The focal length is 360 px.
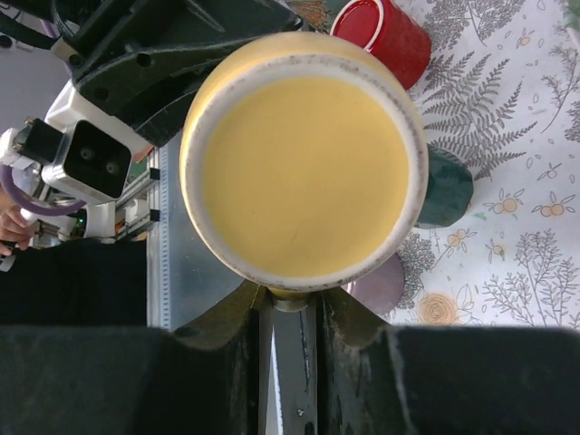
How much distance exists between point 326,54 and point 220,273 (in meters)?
0.612

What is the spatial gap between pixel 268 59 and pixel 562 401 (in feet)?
0.237

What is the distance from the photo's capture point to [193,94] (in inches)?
8.07

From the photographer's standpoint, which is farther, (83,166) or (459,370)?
(83,166)

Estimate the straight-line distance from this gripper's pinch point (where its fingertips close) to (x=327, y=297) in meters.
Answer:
0.052

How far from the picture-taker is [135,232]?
36.68 inches

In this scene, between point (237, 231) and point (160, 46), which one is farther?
point (160, 46)

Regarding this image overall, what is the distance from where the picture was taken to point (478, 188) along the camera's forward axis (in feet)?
1.147

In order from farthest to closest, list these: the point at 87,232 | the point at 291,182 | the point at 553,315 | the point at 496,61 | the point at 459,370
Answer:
the point at 87,232, the point at 496,61, the point at 553,315, the point at 291,182, the point at 459,370

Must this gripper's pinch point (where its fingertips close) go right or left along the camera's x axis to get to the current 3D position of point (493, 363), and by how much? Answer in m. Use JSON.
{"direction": "right", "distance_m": 0.020}

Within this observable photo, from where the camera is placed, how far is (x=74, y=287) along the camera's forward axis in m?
0.864

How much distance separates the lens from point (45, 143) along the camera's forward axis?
209mm

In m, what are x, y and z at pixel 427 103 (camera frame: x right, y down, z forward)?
(0.150, -0.132, 0.397)

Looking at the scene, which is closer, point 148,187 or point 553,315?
point 553,315

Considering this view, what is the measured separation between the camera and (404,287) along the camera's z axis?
15.57 inches

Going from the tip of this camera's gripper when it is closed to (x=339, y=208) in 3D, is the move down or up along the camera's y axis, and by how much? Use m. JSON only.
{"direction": "up", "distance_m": 0.022}

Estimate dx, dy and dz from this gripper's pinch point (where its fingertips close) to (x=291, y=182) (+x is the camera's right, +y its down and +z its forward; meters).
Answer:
(0.001, -0.029, -0.063)

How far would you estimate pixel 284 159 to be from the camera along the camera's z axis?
8.4cm

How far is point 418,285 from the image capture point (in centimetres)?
38.5

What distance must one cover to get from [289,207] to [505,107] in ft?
1.120

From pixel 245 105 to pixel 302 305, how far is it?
0.069 metres

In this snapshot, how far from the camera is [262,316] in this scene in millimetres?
90

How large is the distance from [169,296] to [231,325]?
77.4 centimetres

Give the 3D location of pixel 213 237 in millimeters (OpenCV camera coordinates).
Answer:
(-20, 4, 90)

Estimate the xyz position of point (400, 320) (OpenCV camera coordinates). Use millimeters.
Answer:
(119, 111, 396)

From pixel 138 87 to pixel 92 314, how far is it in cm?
84.2

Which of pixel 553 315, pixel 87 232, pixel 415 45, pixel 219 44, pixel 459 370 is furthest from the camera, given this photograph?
pixel 87 232
